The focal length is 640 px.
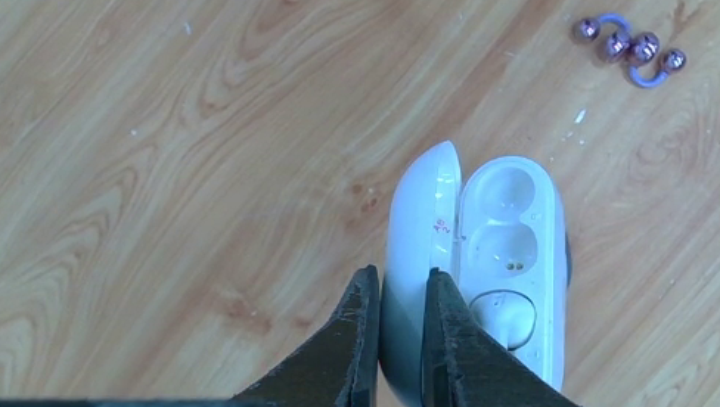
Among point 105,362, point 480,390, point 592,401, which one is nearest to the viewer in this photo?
point 480,390

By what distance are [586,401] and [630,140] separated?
0.464 ft

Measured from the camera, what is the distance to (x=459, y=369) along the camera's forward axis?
0.287 ft

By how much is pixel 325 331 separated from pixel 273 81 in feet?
0.876

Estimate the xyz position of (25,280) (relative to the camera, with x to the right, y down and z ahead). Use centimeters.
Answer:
(-18.5, 4.3, 36.9)

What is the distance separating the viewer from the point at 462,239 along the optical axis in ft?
0.492

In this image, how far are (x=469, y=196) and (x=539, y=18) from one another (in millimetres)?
219

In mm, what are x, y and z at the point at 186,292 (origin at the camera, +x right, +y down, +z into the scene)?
(-94, 49, 357)

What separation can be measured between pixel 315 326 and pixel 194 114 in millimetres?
134

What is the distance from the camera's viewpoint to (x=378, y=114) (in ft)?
1.137

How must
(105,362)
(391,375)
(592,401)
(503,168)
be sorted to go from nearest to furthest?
(391,375) < (503,168) < (592,401) < (105,362)

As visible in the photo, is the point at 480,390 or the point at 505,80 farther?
the point at 505,80

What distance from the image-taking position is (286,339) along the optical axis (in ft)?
1.149

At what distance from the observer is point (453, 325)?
106 millimetres

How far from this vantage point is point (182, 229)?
0.358 meters

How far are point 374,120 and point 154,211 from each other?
131mm

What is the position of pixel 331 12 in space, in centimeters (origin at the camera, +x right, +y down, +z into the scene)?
(-1.5, -10.4, 35.1)

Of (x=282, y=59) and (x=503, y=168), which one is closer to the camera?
(x=503, y=168)

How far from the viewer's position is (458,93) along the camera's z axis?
34.1cm

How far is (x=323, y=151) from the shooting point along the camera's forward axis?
13.77 inches

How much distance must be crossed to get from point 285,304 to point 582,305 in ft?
0.523

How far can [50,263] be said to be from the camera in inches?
14.45

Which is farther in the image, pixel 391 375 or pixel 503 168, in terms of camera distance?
pixel 503 168
